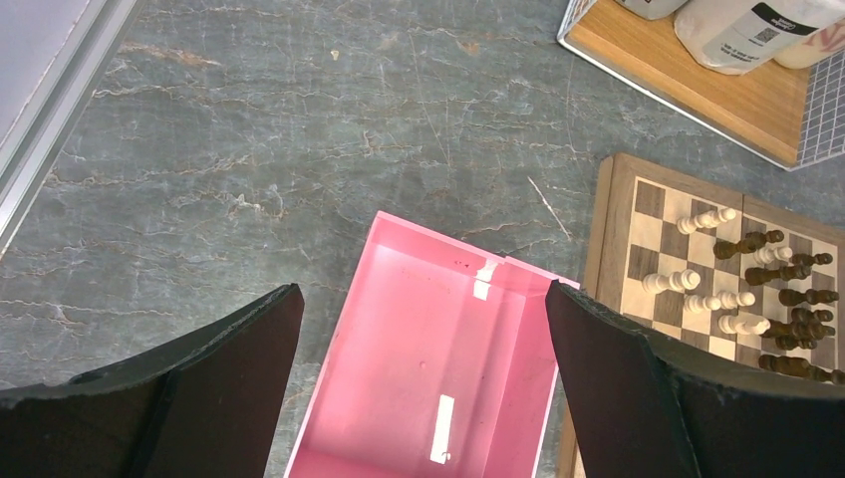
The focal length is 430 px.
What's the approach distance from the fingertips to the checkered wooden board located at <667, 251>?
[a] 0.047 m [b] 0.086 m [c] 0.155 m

c

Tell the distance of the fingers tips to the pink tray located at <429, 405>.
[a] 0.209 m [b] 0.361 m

a

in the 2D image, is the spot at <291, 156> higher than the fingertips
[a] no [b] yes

b

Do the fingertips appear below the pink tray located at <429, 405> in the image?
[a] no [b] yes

a

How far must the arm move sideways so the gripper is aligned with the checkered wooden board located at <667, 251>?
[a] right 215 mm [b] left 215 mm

a

